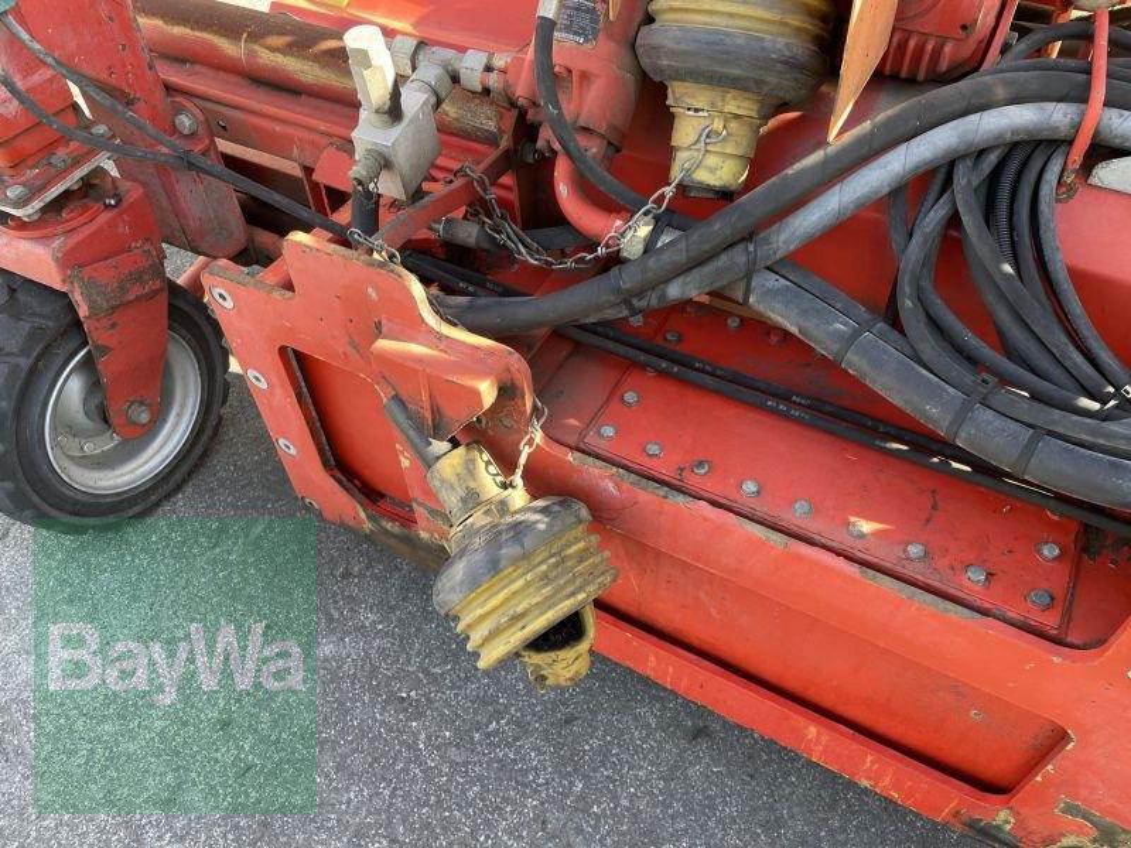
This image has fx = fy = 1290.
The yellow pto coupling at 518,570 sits 1189mm from the camera.
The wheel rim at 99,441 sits 1750mm from the camera.
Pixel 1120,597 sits 1189mm from the camera.
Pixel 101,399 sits 1709mm from the camera.
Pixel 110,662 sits 1653mm from the camera.
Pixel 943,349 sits 1178mm from the camera.
